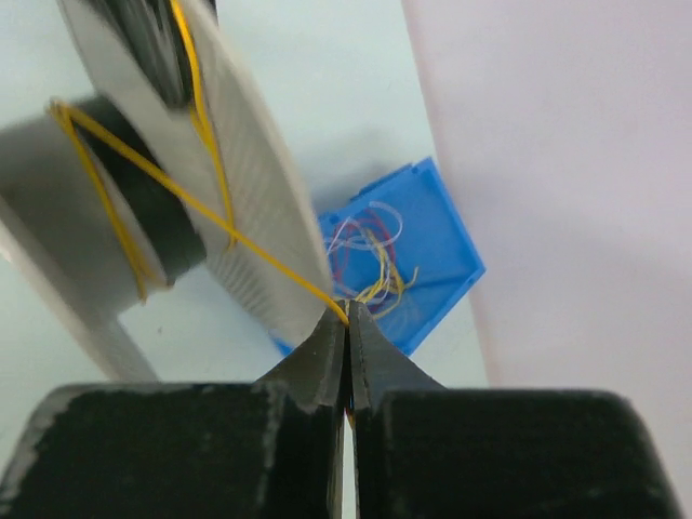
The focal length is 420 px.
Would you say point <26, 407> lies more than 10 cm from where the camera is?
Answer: Yes
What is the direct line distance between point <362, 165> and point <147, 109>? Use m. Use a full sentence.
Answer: The estimated distance from point <147, 109> to point <362, 165> is 0.439 m.
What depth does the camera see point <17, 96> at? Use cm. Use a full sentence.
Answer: The distance between the lens and point <17, 96> is 33.9 cm.
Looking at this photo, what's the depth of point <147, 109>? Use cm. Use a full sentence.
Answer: Along the camera's viewing axis, point <147, 109> is 14.3 cm out.
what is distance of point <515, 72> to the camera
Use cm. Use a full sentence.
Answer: Point <515, 72> has a depth from the camera of 57.7 cm.
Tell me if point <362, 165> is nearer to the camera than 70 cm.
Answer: Yes
